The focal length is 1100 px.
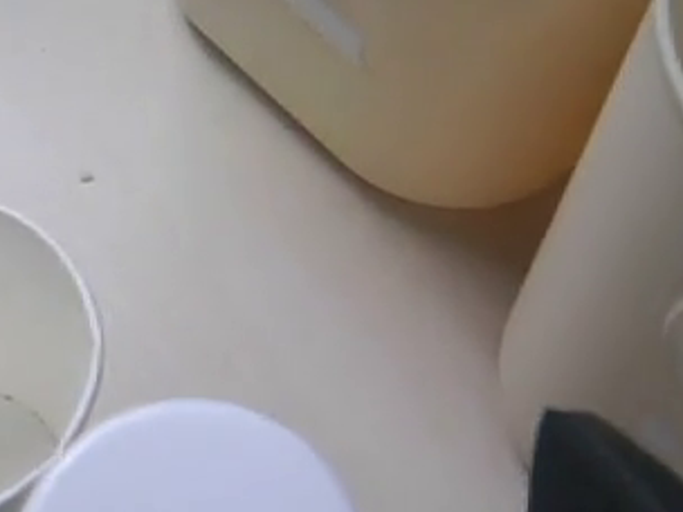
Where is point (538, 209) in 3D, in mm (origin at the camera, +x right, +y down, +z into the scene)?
(58, -14, 338)

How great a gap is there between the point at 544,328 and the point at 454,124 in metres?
0.065

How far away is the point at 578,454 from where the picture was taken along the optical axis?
0.110 m

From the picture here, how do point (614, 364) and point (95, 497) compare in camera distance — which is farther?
point (614, 364)

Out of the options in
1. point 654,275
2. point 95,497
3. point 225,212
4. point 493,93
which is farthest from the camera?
point 225,212

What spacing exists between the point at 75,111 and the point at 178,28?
48mm

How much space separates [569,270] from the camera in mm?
228

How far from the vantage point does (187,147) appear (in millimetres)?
334

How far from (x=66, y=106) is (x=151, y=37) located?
0.129ft

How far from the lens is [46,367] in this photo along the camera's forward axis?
264 millimetres

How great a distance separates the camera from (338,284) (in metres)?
0.316

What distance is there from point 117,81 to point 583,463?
0.264 metres

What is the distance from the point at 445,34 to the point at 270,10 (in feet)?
0.222

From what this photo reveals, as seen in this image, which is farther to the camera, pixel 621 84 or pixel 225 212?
pixel 225 212

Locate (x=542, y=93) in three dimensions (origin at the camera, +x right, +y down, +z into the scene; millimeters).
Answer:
(49, -40, 274)

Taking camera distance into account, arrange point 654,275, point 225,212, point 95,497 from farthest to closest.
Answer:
point 225,212, point 654,275, point 95,497

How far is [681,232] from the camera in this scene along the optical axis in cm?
18.5

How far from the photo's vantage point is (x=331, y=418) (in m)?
0.295

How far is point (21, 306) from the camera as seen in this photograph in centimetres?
24.7

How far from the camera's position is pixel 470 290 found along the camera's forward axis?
0.321 meters

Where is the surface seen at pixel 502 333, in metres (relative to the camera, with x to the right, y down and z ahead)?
(0.044, 0.021, 0.315)

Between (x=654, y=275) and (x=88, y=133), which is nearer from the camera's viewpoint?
(x=654, y=275)

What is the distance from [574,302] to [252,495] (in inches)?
5.09
